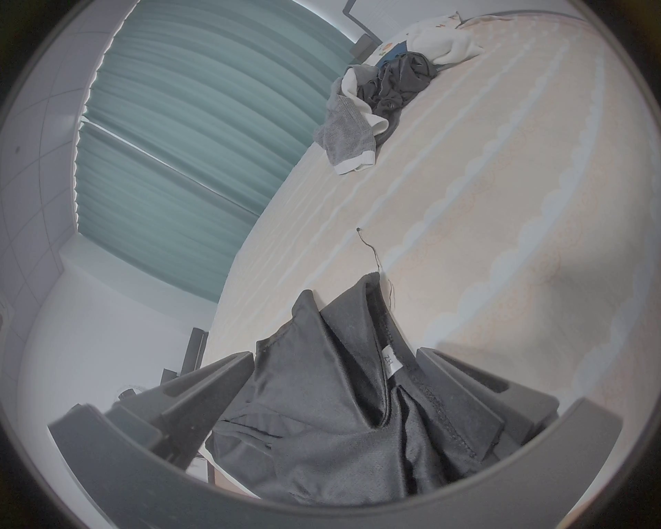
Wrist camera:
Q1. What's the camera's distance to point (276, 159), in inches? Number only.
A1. 53.6

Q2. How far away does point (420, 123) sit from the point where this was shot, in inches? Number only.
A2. 8.3

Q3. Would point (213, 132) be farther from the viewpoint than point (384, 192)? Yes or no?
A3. yes

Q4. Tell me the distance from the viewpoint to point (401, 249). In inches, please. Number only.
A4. 6.1

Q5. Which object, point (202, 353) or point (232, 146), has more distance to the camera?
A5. point (202, 353)

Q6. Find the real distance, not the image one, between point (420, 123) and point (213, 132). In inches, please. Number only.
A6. 65.5

